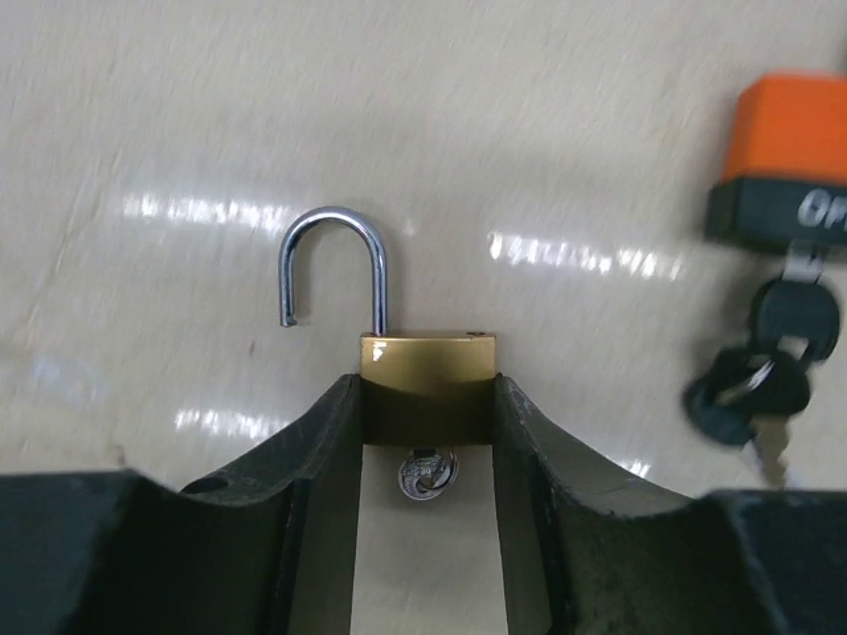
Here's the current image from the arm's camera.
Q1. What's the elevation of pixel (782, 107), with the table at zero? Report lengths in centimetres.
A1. 1.7

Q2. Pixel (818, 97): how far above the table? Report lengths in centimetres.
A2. 1.9

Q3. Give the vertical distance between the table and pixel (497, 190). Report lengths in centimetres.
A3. 0.0

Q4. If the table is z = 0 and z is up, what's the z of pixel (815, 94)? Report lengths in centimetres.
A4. 1.8

